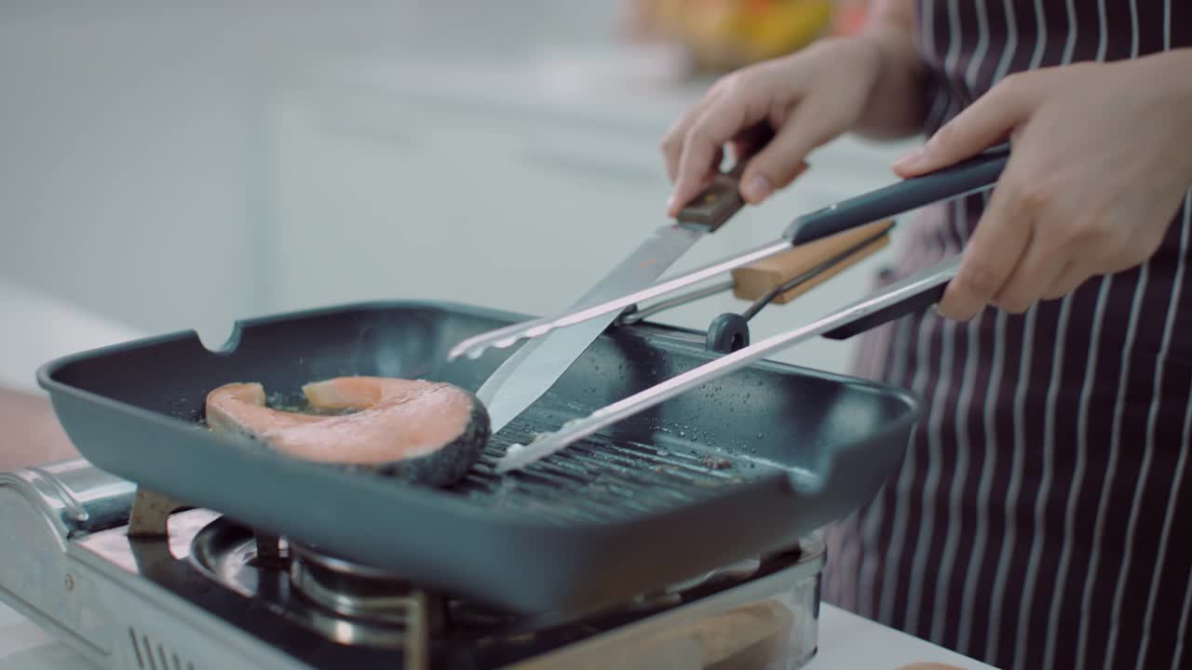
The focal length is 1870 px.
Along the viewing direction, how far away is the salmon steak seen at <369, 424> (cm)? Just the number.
74.8
